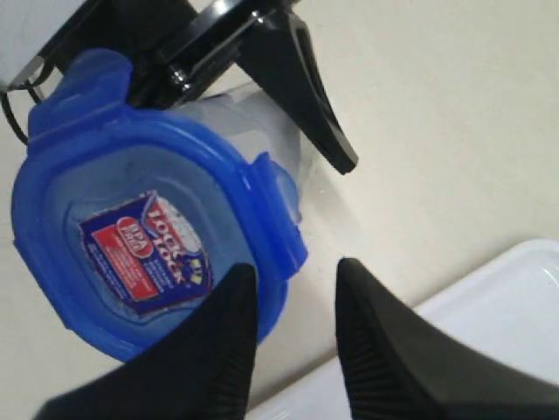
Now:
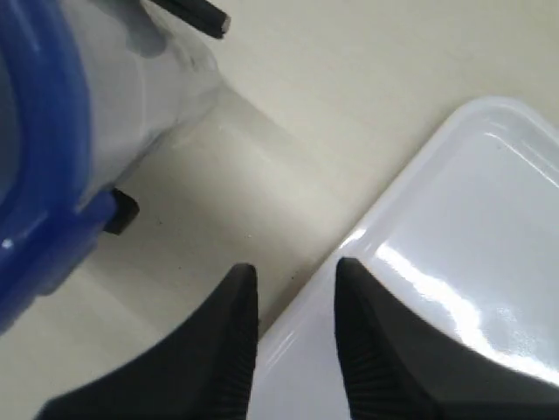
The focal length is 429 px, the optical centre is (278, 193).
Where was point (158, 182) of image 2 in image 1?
hidden
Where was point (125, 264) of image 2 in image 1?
hidden
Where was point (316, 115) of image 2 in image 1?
[404, 208]
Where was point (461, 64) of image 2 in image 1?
[536, 206]
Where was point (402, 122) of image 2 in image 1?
[474, 237]
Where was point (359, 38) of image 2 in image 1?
[457, 158]
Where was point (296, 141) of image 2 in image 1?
[381, 224]
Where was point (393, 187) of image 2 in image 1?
[453, 289]
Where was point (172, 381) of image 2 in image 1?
on the gripper
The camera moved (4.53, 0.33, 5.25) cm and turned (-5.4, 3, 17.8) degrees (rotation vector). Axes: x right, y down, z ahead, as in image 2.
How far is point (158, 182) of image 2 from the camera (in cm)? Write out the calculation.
Same point in image 1: hidden, so can't triangulate
Estimated depth ~ 25.4 cm
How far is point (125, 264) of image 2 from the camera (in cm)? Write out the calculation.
Same point in image 1: hidden, so can't triangulate
Estimated depth ~ 25.0 cm
